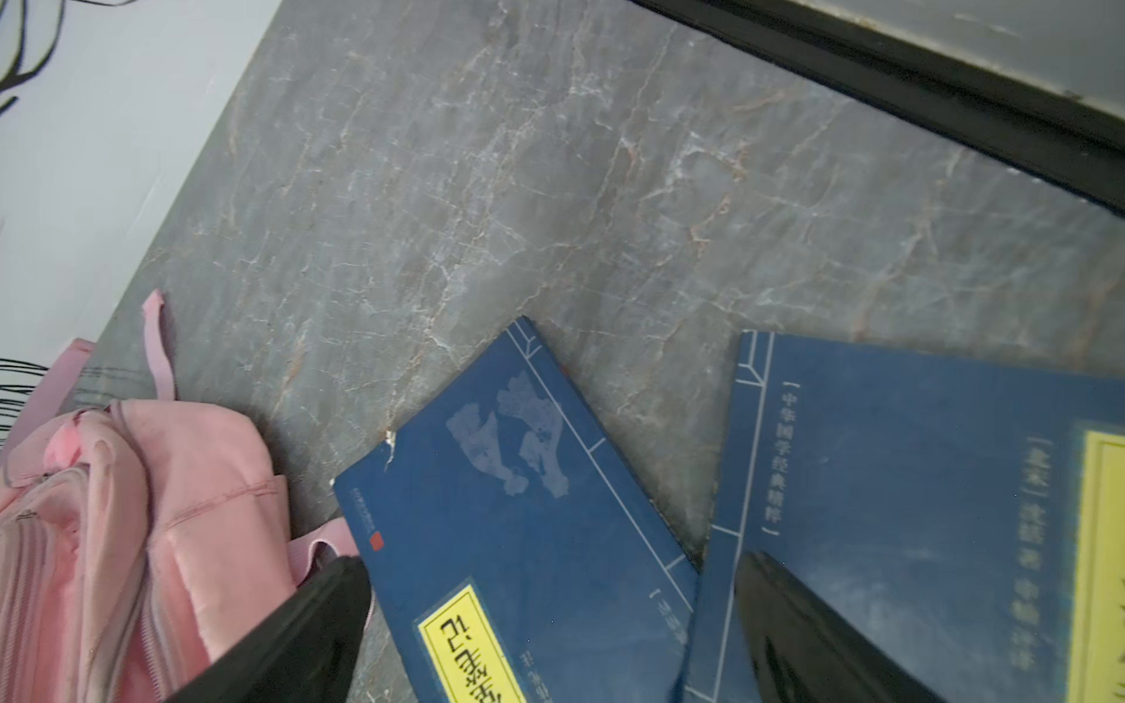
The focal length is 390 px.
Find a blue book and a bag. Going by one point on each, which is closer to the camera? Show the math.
Blue book: at (533, 574), depth ≈ 16.5 cm
Bag: at (150, 558), depth ≈ 19.5 cm
Compare the depths: 16.5 < 19.5
Answer: blue book
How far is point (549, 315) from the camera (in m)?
0.194
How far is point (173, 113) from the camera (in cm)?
38.3
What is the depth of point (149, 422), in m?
0.262
